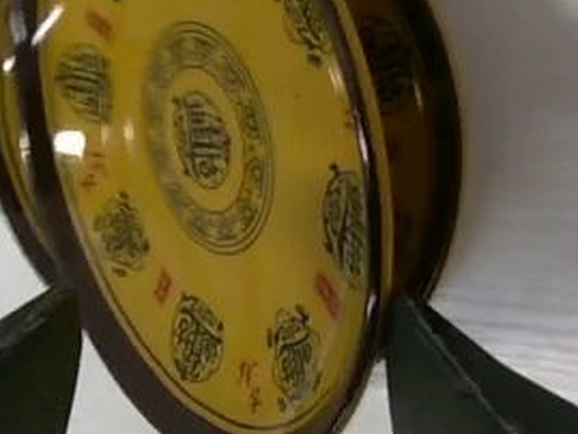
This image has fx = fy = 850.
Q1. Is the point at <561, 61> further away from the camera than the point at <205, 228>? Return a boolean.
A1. False

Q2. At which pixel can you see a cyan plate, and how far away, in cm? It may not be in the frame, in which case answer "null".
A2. null

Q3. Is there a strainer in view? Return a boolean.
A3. False

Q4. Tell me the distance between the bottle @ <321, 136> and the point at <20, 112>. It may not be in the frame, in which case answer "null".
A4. null

